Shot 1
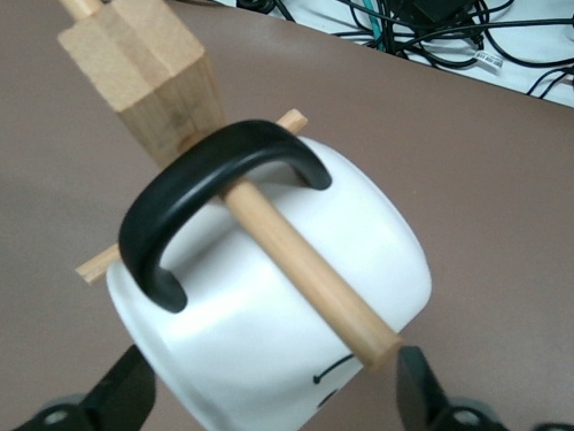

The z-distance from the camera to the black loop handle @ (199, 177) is 11.4cm.
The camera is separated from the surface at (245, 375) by 13.7cm.
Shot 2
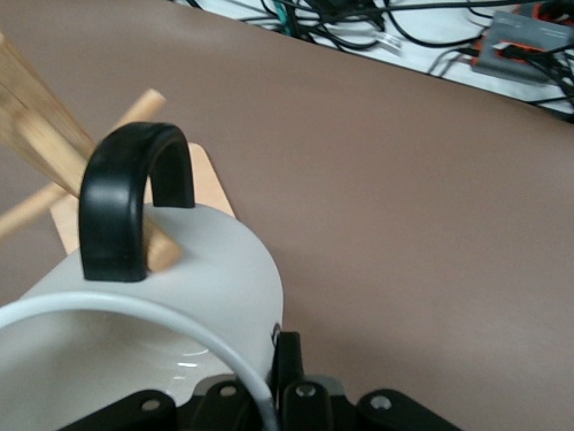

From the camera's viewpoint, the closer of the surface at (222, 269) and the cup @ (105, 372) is the surface at (222, 269).
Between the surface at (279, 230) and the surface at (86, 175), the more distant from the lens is the surface at (279, 230).
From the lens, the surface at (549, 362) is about 45.8cm away.
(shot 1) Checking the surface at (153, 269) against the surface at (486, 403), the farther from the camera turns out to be the surface at (486, 403).
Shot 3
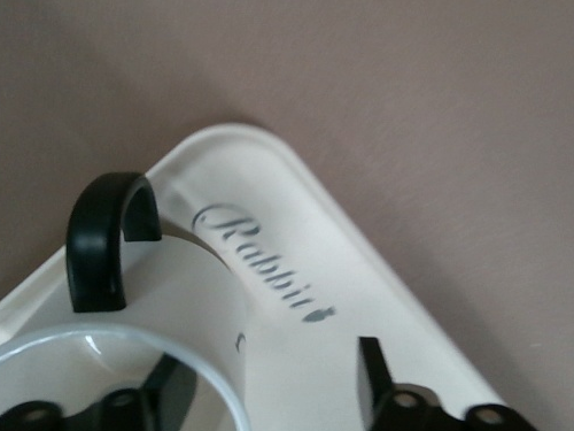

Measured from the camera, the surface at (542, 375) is 25.9cm away.
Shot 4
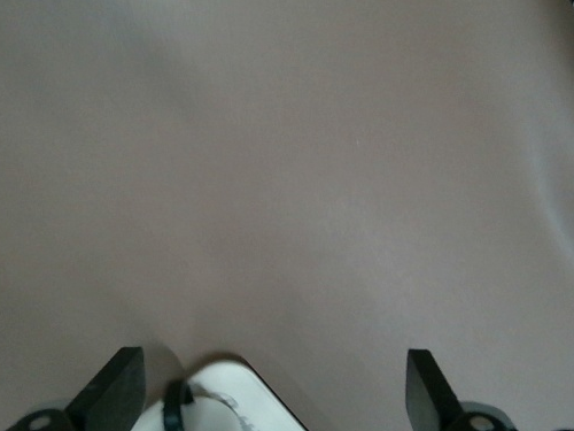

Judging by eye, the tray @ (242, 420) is 44.3cm from the camera.
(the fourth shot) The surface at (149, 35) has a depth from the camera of 36.5cm.
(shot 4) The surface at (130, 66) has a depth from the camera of 36.8cm.
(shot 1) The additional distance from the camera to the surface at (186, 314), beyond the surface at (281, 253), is 3.1cm.
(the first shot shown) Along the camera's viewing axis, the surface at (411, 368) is 13.6cm out.
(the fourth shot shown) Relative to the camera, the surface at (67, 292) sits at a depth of 39.9cm.
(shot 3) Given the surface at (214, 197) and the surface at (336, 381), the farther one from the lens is the surface at (336, 381).
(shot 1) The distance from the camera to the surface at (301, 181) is 14.3cm.
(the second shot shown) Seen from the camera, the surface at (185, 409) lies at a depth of 11.9cm.
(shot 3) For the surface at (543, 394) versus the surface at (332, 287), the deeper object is the surface at (543, 394).
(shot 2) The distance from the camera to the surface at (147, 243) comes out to 11.8cm.
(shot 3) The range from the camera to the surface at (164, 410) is 12.6cm.
